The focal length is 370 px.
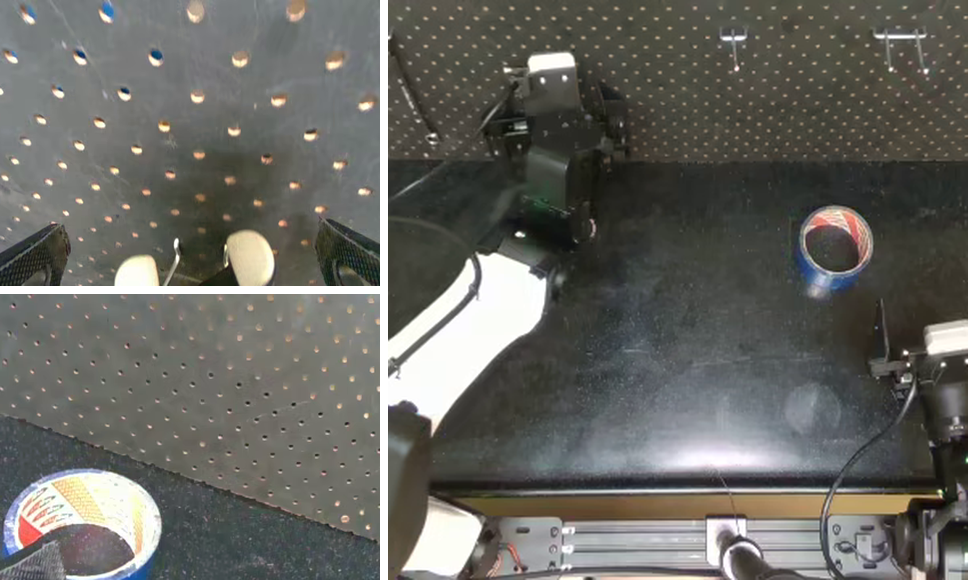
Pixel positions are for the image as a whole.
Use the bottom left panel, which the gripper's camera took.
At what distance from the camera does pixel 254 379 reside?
12.62 inches

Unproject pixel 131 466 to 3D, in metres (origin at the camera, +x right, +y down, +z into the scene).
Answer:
(-0.053, 0.027, 0.363)

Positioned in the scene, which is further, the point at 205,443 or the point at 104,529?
the point at 205,443

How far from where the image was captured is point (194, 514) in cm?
33.0

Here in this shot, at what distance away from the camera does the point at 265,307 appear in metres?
0.297

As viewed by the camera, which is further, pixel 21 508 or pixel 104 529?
pixel 104 529

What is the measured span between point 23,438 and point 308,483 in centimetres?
26.6

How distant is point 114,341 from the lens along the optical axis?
338mm

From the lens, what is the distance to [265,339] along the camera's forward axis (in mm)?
306

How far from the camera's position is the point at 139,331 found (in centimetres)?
33.0

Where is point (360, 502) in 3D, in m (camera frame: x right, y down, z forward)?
(0.163, 0.063, 0.342)

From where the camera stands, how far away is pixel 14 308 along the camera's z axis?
34.5 cm

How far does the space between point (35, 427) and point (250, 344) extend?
0.218 m

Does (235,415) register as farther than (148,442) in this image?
No

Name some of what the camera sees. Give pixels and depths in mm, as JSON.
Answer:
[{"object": "blue tape roll", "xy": [83, 532], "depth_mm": 286}]

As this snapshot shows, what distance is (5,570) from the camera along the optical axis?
8.1 centimetres

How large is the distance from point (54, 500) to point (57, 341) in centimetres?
15.9

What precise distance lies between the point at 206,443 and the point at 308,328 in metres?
0.137
